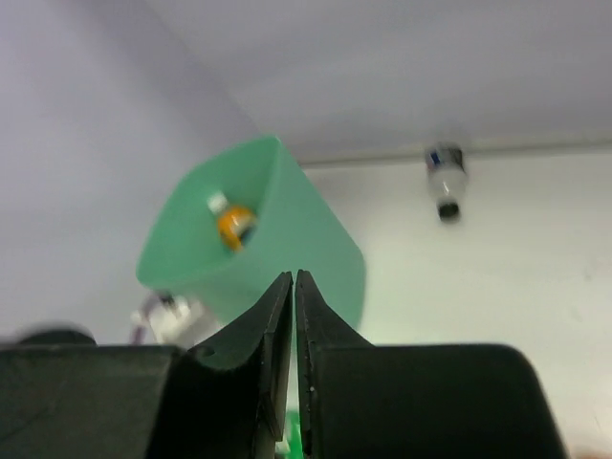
After a vertical cut through the gripper's center, which piece, left or right, should I keep to hold on to the orange bottle at pixel 236,222?
Answer:
left
To open up the sideways distance to the orange bottle at pixel 236,222, should the arm shift left or right as seen by the wrist camera?
Answer:
right
